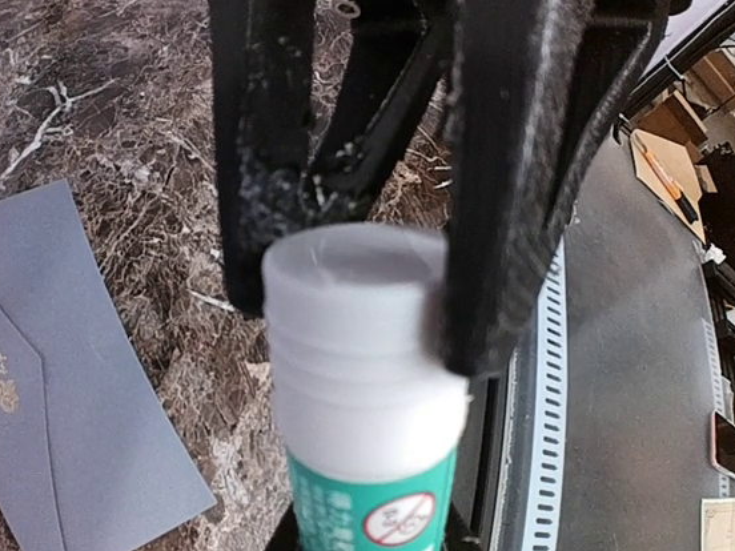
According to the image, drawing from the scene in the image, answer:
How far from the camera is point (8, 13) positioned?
0.882ft

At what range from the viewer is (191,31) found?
13.79 inches

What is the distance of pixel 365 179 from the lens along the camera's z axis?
7.0cm

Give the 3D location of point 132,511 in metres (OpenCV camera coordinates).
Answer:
(-0.119, 0.121, 0.191)

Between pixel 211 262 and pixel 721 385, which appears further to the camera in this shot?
pixel 721 385

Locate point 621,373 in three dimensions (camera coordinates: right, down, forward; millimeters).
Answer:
(256, 99, 407)

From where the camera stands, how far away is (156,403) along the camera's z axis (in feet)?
0.726

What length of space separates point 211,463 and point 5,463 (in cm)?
11.4

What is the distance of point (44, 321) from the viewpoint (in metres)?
0.208

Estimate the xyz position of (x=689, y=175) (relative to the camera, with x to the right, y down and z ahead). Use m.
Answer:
(0.603, -0.185, 0.697)

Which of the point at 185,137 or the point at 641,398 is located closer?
the point at 185,137

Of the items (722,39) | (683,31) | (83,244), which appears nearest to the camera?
(83,244)

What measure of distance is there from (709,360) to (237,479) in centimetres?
63.3

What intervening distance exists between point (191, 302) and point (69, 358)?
80 millimetres

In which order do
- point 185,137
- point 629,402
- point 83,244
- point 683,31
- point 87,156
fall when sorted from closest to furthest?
point 83,244
point 87,156
point 185,137
point 629,402
point 683,31

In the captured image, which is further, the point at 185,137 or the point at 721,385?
the point at 721,385

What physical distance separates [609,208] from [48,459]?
61.8 cm

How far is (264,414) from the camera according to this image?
0.818 ft

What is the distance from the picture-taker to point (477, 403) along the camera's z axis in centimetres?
31.7

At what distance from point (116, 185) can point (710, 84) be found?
213.90 inches

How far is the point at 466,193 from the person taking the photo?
0.119 ft

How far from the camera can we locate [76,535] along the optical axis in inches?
6.77
